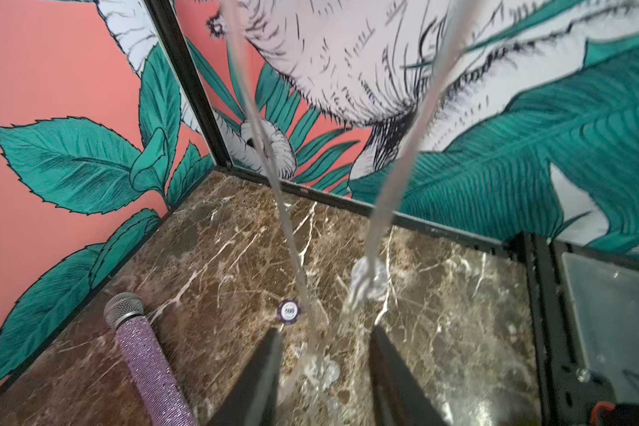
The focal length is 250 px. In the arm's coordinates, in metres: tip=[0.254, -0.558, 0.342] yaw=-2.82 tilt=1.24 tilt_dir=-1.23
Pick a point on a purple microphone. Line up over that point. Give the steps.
Purple microphone: at (149, 363)
Going straight down, the gripper lands at: (338, 420)
Error right in the picture: about -0.258 m
Error up in the picture: about 0.057 m
Picture right, in the arm's axes = (cos(yaw), sin(yaw)) = (cos(-2.82), sin(-2.82)) = (-0.949, -0.316)
Picture up, in the arm's axes = (-sin(yaw), cos(yaw)) = (0.316, -0.949)
Move = error right * picture right + error up * picture up = -0.258 * (-0.949, -0.316) + 0.057 * (0.316, -0.949) = (0.263, 0.027) m
Goal = tip + move = (0.254, -0.558) + (0.263, 0.027) = (0.517, -0.531) m
Length of the move = sqrt(0.263^2 + 0.027^2) = 0.264 m
Lined up to begin with (within 0.02 m)? 0.264 >= 0.02, so no
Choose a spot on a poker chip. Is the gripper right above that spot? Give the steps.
Poker chip: at (288, 310)
Going straight down, the gripper lands at: (338, 420)
Error right in the picture: about -0.077 m
Error up in the picture: about 0.132 m
Picture right, in the arm's axes = (cos(yaw), sin(yaw)) = (cos(-2.82), sin(-2.82)) = (-0.949, -0.316)
Picture up, in the arm's axes = (-sin(yaw), cos(yaw)) = (0.316, -0.949)
Move = error right * picture right + error up * picture up = -0.077 * (-0.949, -0.316) + 0.132 * (0.316, -0.949) = (0.115, -0.101) m
Goal = tip + move = (0.254, -0.558) + (0.115, -0.101) = (0.369, -0.659) m
Length of the move = sqrt(0.115^2 + (-0.101)^2) = 0.153 m
Lined up (within 0.02 m)? 0.153 >= 0.02, so no
